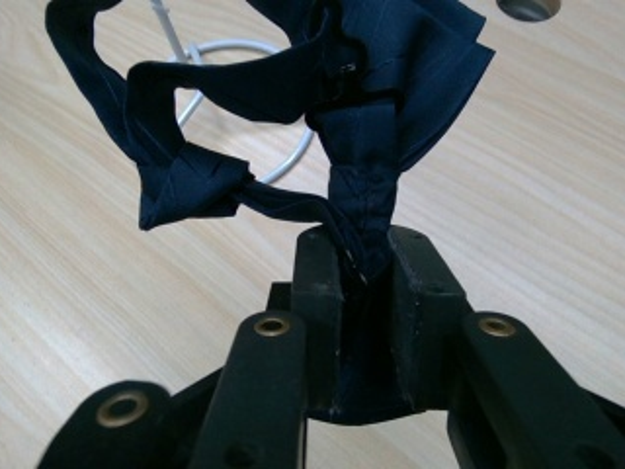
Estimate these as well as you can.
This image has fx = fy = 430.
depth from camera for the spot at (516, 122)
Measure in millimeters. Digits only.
283
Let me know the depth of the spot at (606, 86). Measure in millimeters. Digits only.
288
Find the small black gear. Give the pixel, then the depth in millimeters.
not visible
